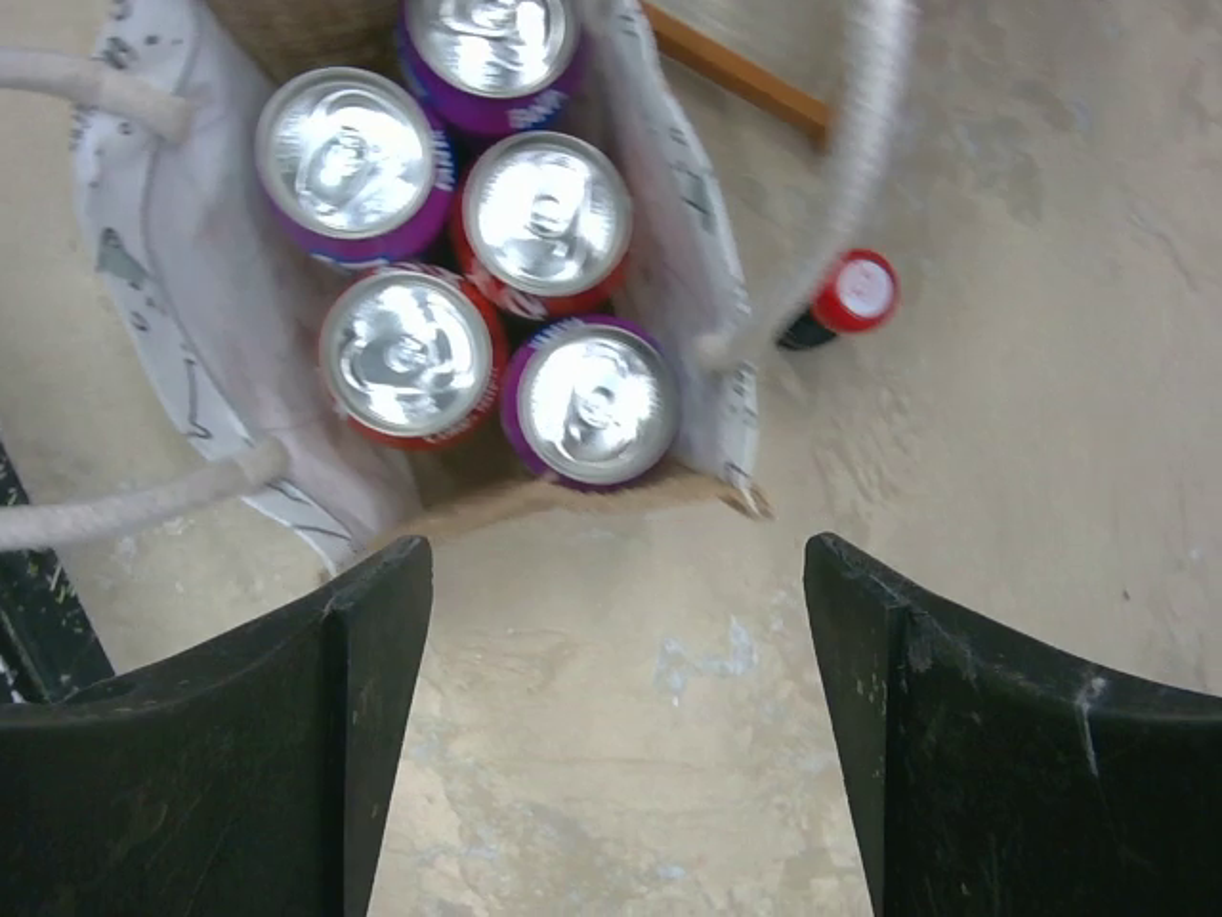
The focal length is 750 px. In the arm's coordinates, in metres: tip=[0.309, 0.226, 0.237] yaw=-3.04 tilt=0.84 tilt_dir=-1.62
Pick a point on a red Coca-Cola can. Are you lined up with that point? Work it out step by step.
Red Coca-Cola can: at (541, 224)
Where the gripper would land if lowered straight down: (570, 495)
Gap right in the image ≈ -0.008 m
Gap up in the image ≈ 0.089 m
Image right, in the arm's axes = (cos(yaw), sin(yaw)) = (cos(-3.04), sin(-3.04)) = (-0.995, -0.101)
Image up, in the arm's axes = (-sin(yaw), cos(yaw)) = (0.101, -0.995)
Move = gap right · image right + gap up · image up = -0.008 · (-0.995, -0.101) + 0.089 · (0.101, -0.995) = (0.017, -0.088) m
New position = tip + move = (0.309, 0.226) + (0.017, -0.088) = (0.326, 0.138) m
Distance to move = √(0.017² + (-0.088)²) = 0.090 m
Lined up (within 0.02 m)? 0.090 ≥ 0.02, so no
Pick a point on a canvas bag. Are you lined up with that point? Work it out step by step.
Canvas bag: at (222, 304)
Where the gripper would land if lowered straight down: (570, 495)
Gap right in the image ≈ -0.111 m
Gap up in the image ≈ 0.063 m
Image right, in the arm's axes = (cos(yaw), sin(yaw)) = (cos(-3.04), sin(-3.04)) = (-0.995, -0.101)
Image up, in the arm's axes = (-sin(yaw), cos(yaw)) = (0.101, -0.995)
Move = gap right · image right + gap up · image up = -0.111 · (-0.995, -0.101) + 0.063 · (0.101, -0.995) = (0.117, -0.051) m
New position = tip + move = (0.309, 0.226) + (0.117, -0.051) = (0.426, 0.175) m
Distance to move = √(0.117² + (-0.051)²) = 0.128 m
Lined up (within 0.02 m)? 0.128 ≥ 0.02, so no
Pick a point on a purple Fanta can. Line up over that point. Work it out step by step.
Purple Fanta can: at (493, 65)
Where the gripper would land if lowered straight down: (570, 495)
Gap right in the image ≈ -0.023 m
Gap up in the image ≈ 0.141 m
Image right, in the arm's axes = (cos(yaw), sin(yaw)) = (cos(-3.04), sin(-3.04)) = (-0.995, -0.101)
Image up, in the arm's axes = (-sin(yaw), cos(yaw)) = (0.101, -0.995)
Move = gap right · image right + gap up · image up = -0.023 · (-0.995, -0.101) + 0.141 · (0.101, -0.995) = (0.037, -0.138) m
New position = tip + move = (0.309, 0.226) + (0.037, -0.138) = (0.346, 0.088) m
Distance to move = √(0.037² + (-0.138)²) = 0.143 m
Lined up already (within 0.02 m)? 0.143 ≥ 0.02, so no
